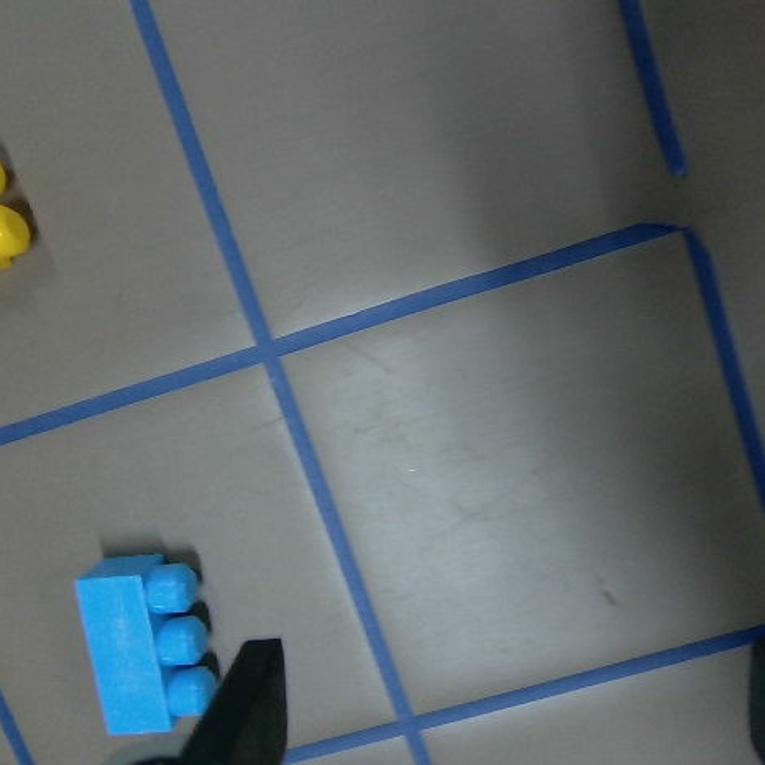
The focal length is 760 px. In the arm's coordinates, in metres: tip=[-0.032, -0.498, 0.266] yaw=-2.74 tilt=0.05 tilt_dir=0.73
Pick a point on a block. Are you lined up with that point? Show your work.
Block: at (146, 645)
Where the gripper would land: (509, 415)
Offset right in the image: about -0.204 m
Offset up in the image: about -0.124 m
Image right, in the arm's axes = (cos(yaw), sin(yaw)) = (cos(-2.74), sin(-2.74)) = (-0.920, -0.391)
Image up, in the arm's axes = (-sin(yaw), cos(yaw)) = (0.391, -0.920)
Move = offset right * image right + offset up * image up = -0.204 * (-0.920, -0.391) + (-0.124) * (0.391, -0.920) = (0.139, 0.194) m
Goal = tip + move = (-0.032, -0.498) + (0.139, 0.194) = (0.107, -0.304) m
Length of the move = sqrt(0.139^2 + 0.194^2) = 0.239 m
Lined up (within 0.02 m)? 0.239 >= 0.02, so no
